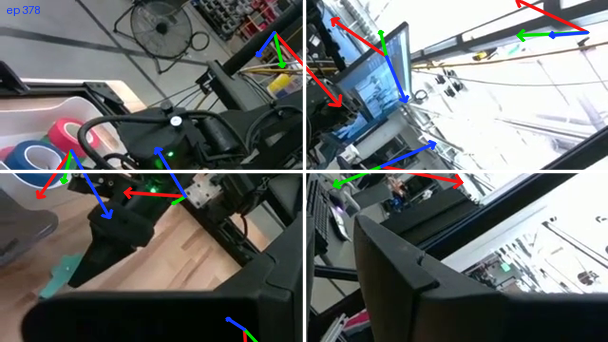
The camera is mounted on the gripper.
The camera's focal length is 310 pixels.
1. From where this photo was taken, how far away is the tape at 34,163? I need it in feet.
1.3 feet
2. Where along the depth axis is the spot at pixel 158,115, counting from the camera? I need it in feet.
1.2 feet
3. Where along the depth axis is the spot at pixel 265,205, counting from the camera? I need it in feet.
3.3 feet
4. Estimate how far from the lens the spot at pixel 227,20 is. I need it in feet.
13.5 feet
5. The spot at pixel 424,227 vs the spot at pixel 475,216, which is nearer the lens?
the spot at pixel 475,216
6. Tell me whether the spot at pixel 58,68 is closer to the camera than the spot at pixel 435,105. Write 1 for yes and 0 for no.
1
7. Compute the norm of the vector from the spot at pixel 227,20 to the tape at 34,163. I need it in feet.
14.1 feet
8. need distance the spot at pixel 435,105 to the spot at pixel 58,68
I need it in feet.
15.0 feet
